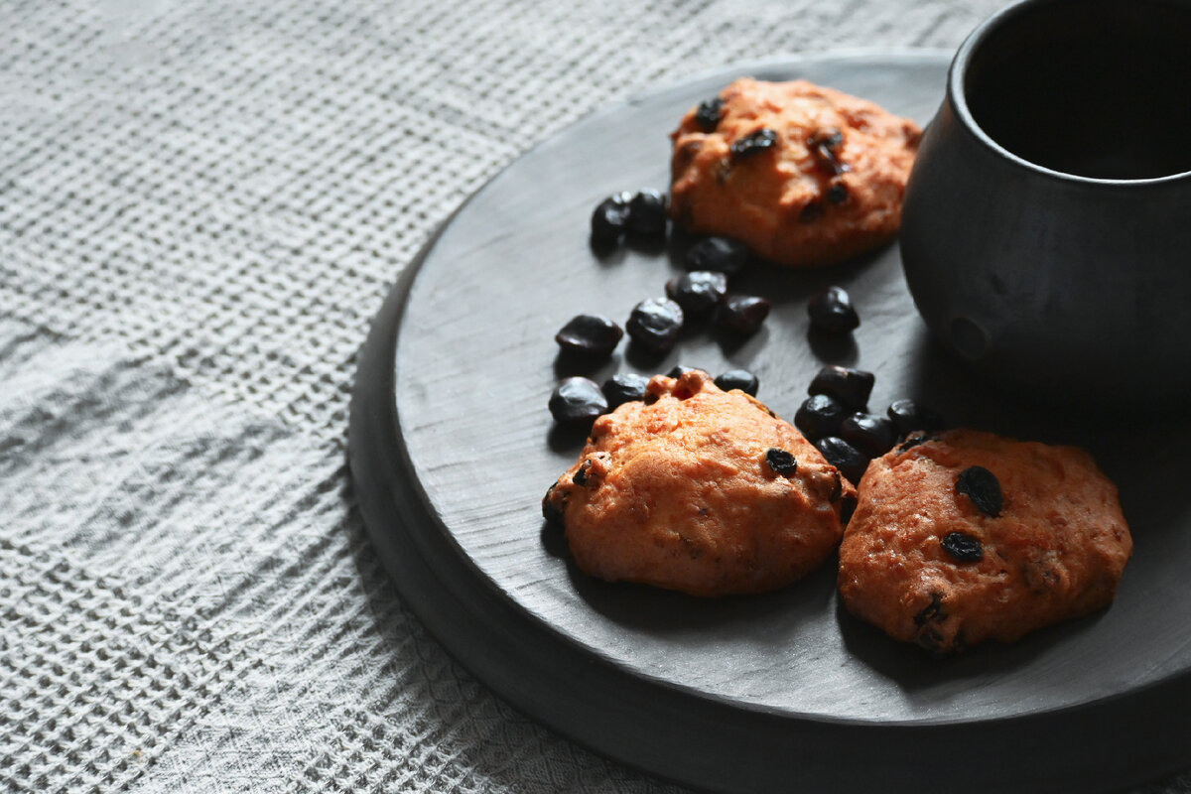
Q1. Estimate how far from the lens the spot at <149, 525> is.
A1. 45.9 cm.

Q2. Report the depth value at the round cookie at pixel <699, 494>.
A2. 40.0 cm.

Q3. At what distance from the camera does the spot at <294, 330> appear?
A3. 51.2 cm.

